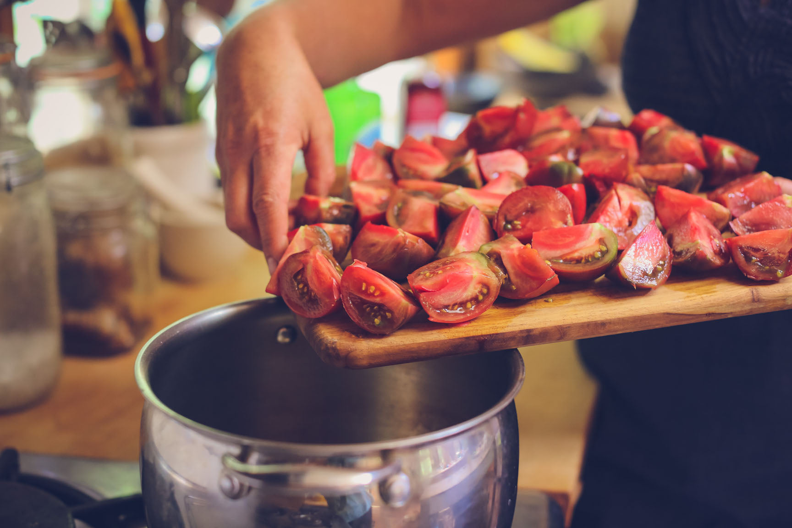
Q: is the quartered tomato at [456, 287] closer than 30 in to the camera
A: yep
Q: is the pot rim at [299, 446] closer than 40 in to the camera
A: yep
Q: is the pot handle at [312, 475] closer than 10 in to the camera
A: nope
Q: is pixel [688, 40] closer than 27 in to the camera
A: nope
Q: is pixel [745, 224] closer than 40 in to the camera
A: yep
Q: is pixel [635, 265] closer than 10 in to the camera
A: nope
